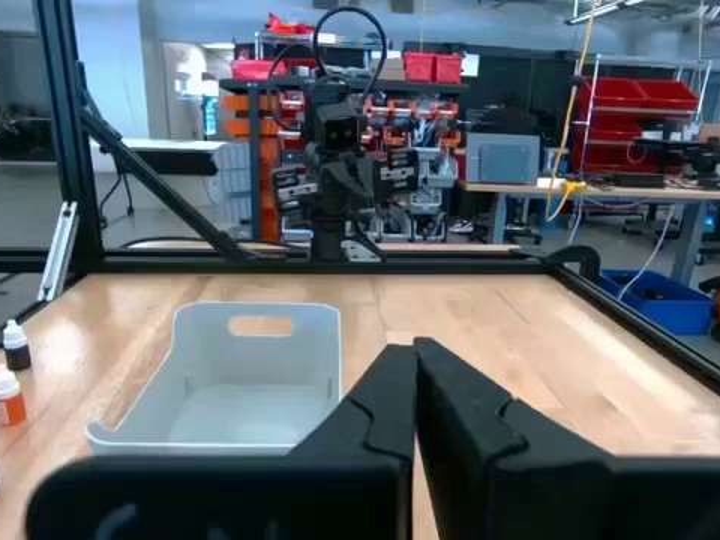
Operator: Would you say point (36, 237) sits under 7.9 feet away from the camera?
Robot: no
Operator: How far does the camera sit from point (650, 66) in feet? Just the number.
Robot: 15.6
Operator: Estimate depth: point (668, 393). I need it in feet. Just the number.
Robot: 1.5
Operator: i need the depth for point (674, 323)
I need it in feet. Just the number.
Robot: 8.0
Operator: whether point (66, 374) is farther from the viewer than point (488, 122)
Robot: no
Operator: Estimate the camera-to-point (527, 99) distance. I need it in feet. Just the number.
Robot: 15.2
